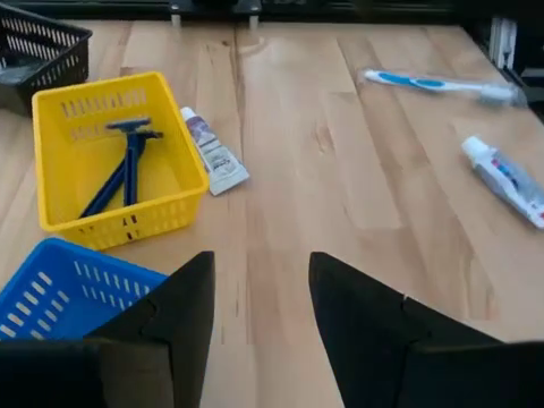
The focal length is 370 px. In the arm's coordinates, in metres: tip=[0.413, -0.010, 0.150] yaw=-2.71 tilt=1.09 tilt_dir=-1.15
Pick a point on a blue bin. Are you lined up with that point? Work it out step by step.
Blue bin: at (73, 287)
Going straight down, the gripper lands at: (243, 407)
Gap right in the picture ≈ -0.114 m
Gap up in the picture ≈ 0.067 m
Picture right, in the arm's axes = (cos(yaw), sin(yaw)) = (cos(-2.71), sin(-2.71)) = (-0.908, -0.418)
Picture up, in the arm's axes = (-sin(yaw), cos(yaw)) = (0.418, -0.908)
Move = gap right × picture right + gap up × picture up = -0.114 × (-0.908, -0.418) + 0.067 × (0.418, -0.908) = (0.132, -0.013) m
Goal = tip + move = (0.413, -0.010) + (0.132, -0.013) = (0.545, -0.023) m
Distance to move = √(0.132² + (-0.013)²) = 0.133 m
Lined up (within 0.02 m)? 0.133 ≥ 0.02, so no
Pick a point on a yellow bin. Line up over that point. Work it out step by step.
Yellow bin: at (81, 147)
Going straight down, the gripper lands at: (243, 407)
Gap right in the picture ≈ -0.149 m
Gap up in the picture ≈ 0.215 m
Picture right, in the arm's axes = (cos(yaw), sin(yaw)) = (cos(-2.71), sin(-2.71)) = (-0.908, -0.418)
Picture up, in the arm's axes = (-sin(yaw), cos(yaw)) = (0.418, -0.908)
Move = gap right × picture right + gap up × picture up = -0.149 × (-0.908, -0.418) + 0.215 × (0.418, -0.908) = (0.225, -0.133) m
Goal = tip + move = (0.413, -0.010) + (0.225, -0.133) = (0.638, -0.143) m
Distance to move = √(0.225² + (-0.133)²) = 0.261 m
Lined up before the move (within 0.02 m)? 0.261 ≥ 0.02, so no
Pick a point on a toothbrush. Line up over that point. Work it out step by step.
Toothbrush: at (495, 94)
Going straight down, the gripper lands at: (243, 407)
Gap right in the picture ≈ 0.293 m
Gap up in the picture ≈ 0.311 m
Picture right, in the arm's axes = (cos(yaw), sin(yaw)) = (cos(-2.71), sin(-2.71)) = (-0.908, -0.418)
Picture up, in the arm's axes = (-sin(yaw), cos(yaw)) = (0.418, -0.908)
Move = gap right × picture right + gap up × picture up = 0.293 × (-0.908, -0.418) + 0.311 × (0.418, -0.908) = (-0.136, -0.405) m
Goal = tip + move = (0.413, -0.010) + (-0.136, -0.405) = (0.277, -0.415) m
Distance to move = √((-0.136)² + (-0.405)²) = 0.427 m
Lined up before the move (within 0.02 m)? 0.427 ≥ 0.02, so no
